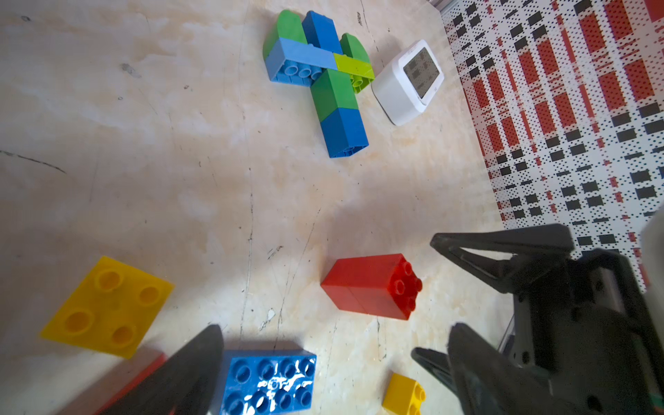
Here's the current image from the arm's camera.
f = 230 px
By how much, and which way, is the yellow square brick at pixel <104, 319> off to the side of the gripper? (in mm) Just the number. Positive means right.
-97
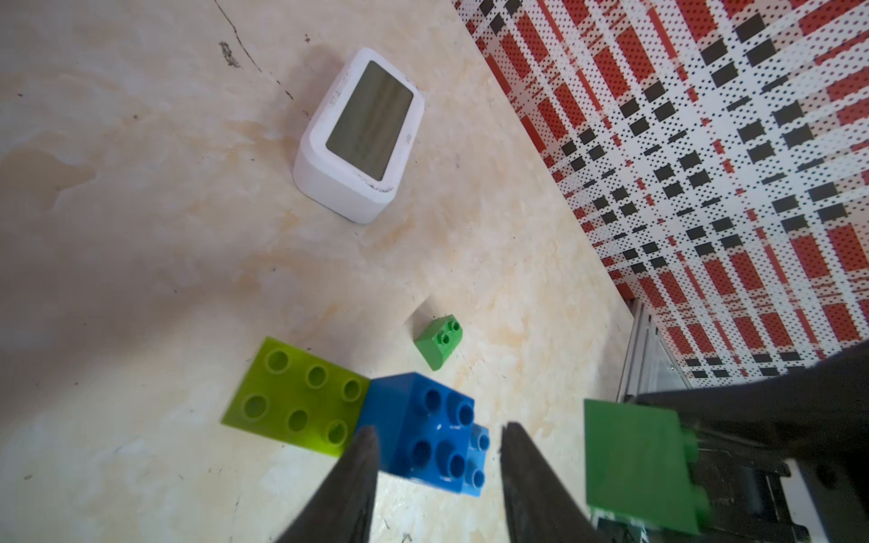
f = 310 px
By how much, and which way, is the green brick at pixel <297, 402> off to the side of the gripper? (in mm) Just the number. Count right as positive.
-55
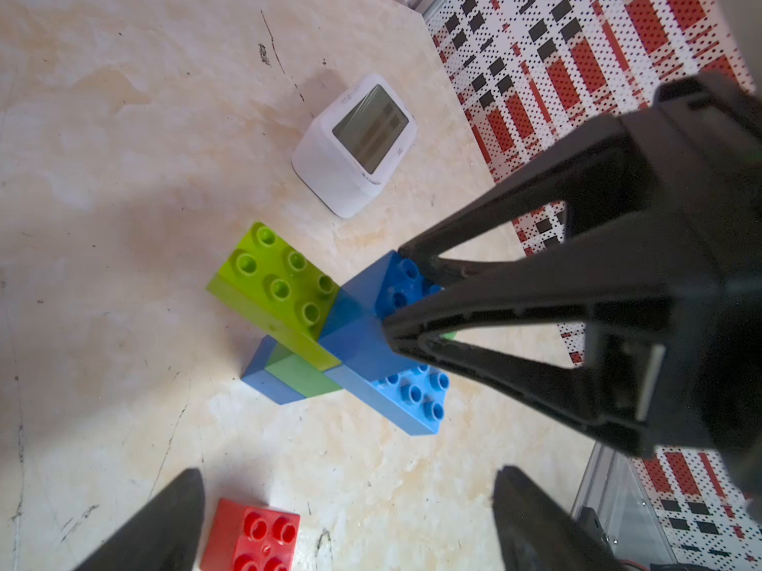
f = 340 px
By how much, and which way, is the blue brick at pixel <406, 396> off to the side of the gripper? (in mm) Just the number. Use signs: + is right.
26
